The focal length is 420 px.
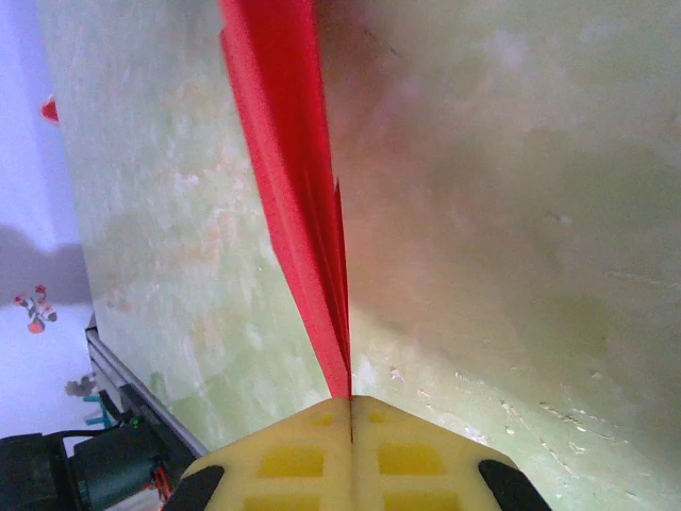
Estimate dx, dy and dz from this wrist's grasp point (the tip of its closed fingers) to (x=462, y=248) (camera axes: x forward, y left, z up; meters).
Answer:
(0.019, -0.030, 0.039)

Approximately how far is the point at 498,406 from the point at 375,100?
0.312 feet

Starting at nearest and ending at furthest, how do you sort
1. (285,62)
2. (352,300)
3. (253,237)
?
(285,62) → (352,300) → (253,237)

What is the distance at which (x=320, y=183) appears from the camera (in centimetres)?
9.2

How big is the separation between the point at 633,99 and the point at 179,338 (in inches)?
11.79

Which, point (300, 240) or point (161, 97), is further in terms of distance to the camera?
point (161, 97)

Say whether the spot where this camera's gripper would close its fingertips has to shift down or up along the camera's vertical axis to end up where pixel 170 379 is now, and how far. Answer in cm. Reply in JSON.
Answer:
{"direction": "down", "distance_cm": 6.5}

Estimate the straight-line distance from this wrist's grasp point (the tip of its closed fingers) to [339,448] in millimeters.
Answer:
25

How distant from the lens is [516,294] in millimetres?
103

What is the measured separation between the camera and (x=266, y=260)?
0.190 meters

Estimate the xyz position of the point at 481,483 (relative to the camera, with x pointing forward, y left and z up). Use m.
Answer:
(0.058, -0.020, -0.032)

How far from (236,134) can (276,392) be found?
0.126m

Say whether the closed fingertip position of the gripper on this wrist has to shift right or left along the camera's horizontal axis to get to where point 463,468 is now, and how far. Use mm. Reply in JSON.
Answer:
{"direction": "right", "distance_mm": 16}

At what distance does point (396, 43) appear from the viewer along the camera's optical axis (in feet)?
0.382

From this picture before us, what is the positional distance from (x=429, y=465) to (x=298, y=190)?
60 millimetres

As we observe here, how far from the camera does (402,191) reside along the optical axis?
124mm

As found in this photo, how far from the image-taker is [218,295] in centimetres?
23.7

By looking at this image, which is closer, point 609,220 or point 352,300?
point 609,220

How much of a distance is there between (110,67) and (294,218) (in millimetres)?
316

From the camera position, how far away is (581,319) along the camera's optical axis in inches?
3.63

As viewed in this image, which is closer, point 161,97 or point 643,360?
point 643,360

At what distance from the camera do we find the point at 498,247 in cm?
10.4

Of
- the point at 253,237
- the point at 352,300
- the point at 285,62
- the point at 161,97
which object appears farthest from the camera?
the point at 161,97

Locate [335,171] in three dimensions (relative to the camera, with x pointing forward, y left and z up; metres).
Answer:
(0.145, 0.003, 0.029)

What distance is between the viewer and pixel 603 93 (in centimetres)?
8.1

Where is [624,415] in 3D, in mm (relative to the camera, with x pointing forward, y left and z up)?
(89, -61, -35)

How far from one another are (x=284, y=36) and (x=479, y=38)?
1.84 inches
